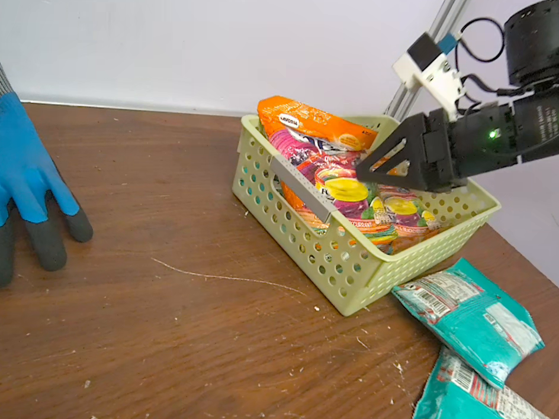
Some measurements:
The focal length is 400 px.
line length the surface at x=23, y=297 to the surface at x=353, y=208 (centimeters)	30
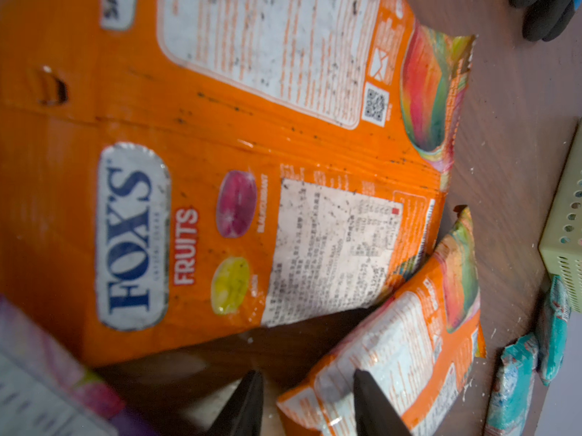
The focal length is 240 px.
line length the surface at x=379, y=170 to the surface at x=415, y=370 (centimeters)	9
